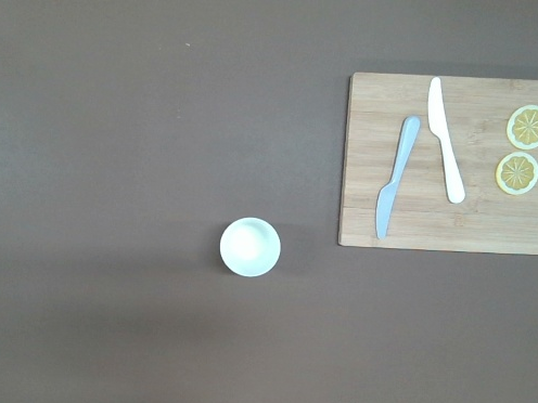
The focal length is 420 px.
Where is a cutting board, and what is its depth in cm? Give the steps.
Location: (494, 221)
Edge pixels: (458, 250), (467, 77)
Apparent size = sqrt((467 - 458)**2 + (250 - 77)**2) = 173 px
Real size ~ 23.9 cm
Depth = focal length * real size / apparent size = 420 * 23.9 / 173 = 58.0 cm
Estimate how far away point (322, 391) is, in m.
0.647
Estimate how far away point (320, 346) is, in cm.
63.7
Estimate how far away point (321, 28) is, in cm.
57.2
